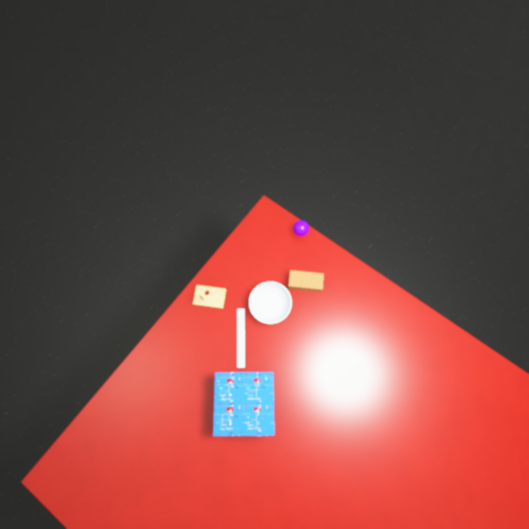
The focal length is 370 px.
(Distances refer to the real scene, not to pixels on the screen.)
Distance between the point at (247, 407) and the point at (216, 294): 29.4 cm
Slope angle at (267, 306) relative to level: 0 degrees
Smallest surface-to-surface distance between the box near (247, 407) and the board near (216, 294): 16.3 cm
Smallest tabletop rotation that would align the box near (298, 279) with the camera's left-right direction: 6 degrees
